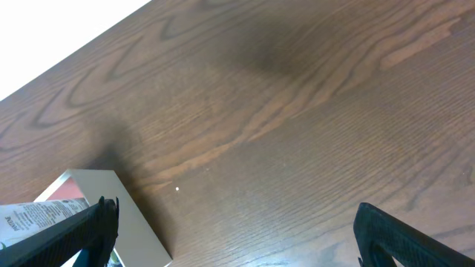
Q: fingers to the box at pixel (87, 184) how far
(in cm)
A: 34.0
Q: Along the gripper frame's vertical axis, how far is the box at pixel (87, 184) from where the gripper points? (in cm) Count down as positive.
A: 14.5
